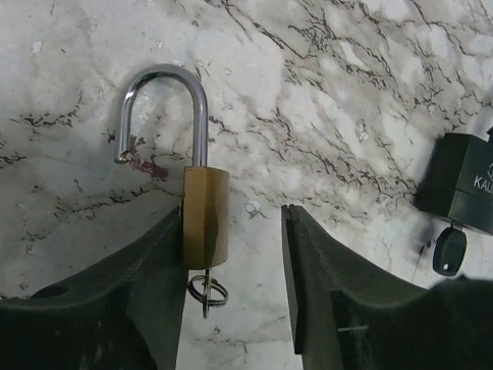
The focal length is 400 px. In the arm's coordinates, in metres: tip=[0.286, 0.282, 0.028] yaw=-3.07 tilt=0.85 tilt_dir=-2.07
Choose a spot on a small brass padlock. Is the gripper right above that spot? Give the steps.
Small brass padlock: pixel (206, 183)
Going straight down, the gripper lands at: (237, 216)
Offset right in the picture ≈ -0.017 m
Offset up in the picture ≈ 0.017 m
Picture right, in the arm's axes = (cos(yaw), sin(yaw)) = (cos(-3.07), sin(-3.07)) = (-0.997, -0.072)
Picture up, in the arm's axes = (-sin(yaw), cos(yaw)) = (0.072, -0.997)
Move = offset right × picture right + offset up × picture up = -0.017 × (-0.997, -0.072) + 0.017 × (0.072, -0.997) = (0.018, -0.016) m
New position = tip + move = (0.286, 0.282) + (0.018, -0.016) = (0.304, 0.266) m
Length of the move = √(0.018² + (-0.016)²) = 0.024 m
Lined up (within 0.02 m)? 0.024 ≥ 0.02, so no
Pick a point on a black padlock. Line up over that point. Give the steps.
Black padlock: pixel (461, 187)
Going straight down, the gripper lands at: (237, 216)
Offset right in the picture ≈ 0.135 m
Offset up in the picture ≈ -0.007 m, ignoring height (the point only appears above the landing spot because of the viewpoint)
Picture right, in the arm's axes = (cos(yaw), sin(yaw)) = (cos(-3.07), sin(-3.07)) = (-0.997, -0.072)
Picture up, in the arm's axes = (-sin(yaw), cos(yaw)) = (0.072, -0.997)
Move = offset right × picture right + offset up × picture up = 0.135 × (-0.997, -0.072) + (-0.007) × (0.072, -0.997) = (-0.135, -0.003) m
New position = tip + move = (0.286, 0.282) + (-0.135, -0.003) = (0.151, 0.279) m
Length of the move = √((-0.135)² + (-0.003)²) = 0.135 m
Lined up before moving (within 0.02 m)? 0.135 ≥ 0.02, so no
